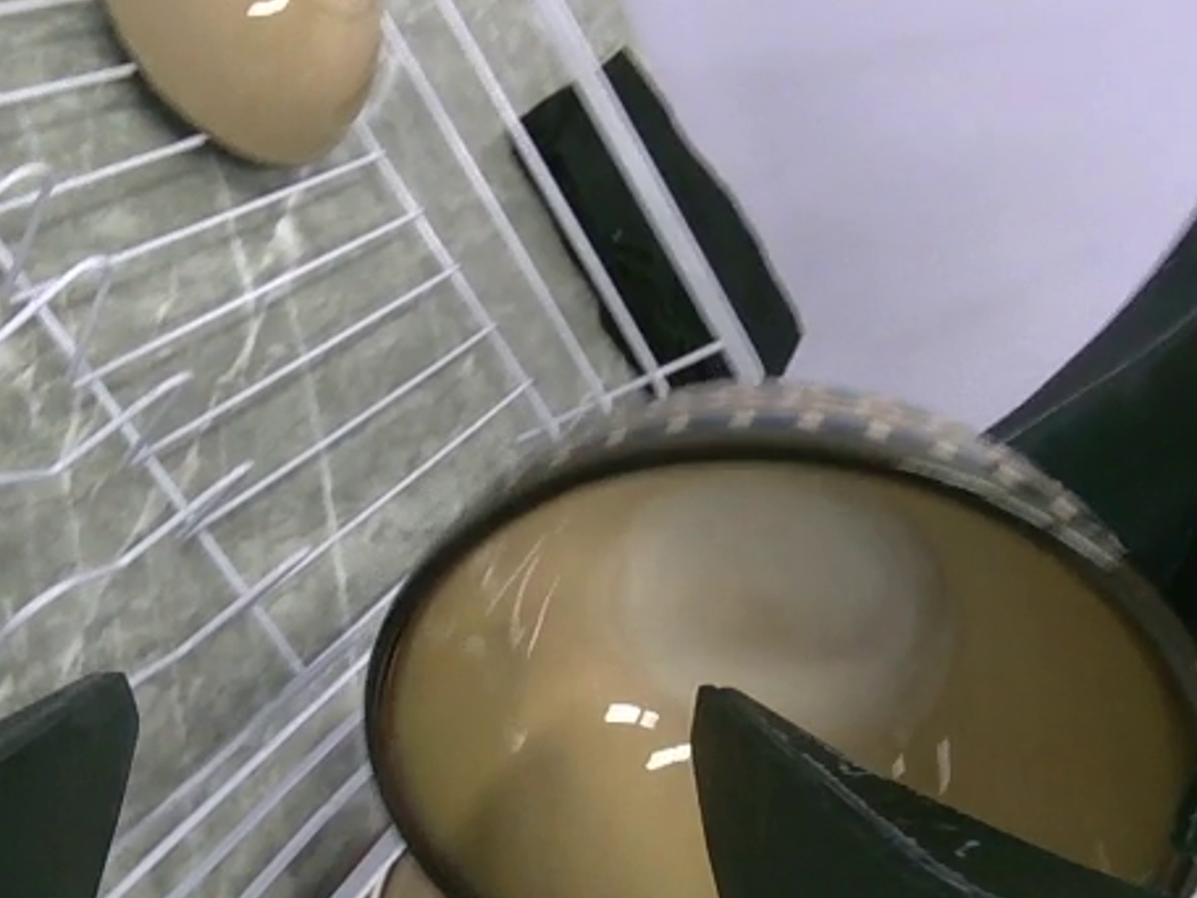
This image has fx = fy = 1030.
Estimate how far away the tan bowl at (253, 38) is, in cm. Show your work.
Actual span ≈ 9.2 cm
Edges: (129, 55), (376, 55)
Span in the image = 376 - 129 = 247 px
Distance = focal length * actual span / span in the image = 1030 * 9.2 / 247 = 38.4 cm
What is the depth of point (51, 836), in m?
0.120
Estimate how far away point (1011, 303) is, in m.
0.621
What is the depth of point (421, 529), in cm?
44.2
